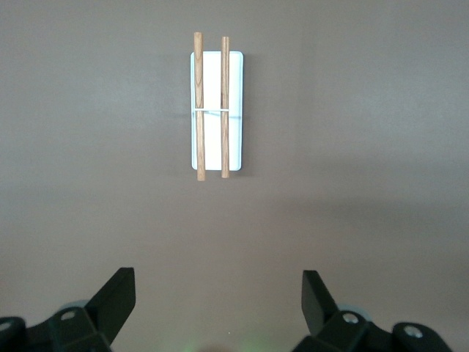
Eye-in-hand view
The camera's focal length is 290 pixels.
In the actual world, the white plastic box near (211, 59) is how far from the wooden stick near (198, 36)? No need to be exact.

13 centimetres

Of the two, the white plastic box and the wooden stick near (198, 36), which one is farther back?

the white plastic box

